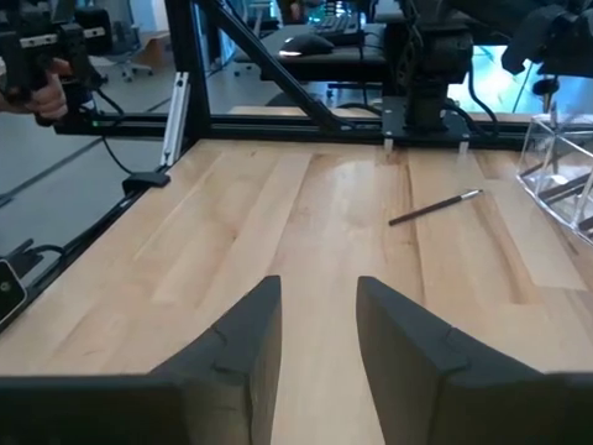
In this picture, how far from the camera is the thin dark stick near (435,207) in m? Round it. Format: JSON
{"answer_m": 0.46}
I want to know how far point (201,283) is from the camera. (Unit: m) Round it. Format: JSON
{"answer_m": 0.36}
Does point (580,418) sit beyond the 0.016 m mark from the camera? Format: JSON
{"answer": true}
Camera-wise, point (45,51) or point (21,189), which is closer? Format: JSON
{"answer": "point (45,51)"}
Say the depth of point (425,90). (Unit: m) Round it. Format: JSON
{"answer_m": 0.58}
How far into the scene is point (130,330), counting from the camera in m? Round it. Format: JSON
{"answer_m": 0.31}
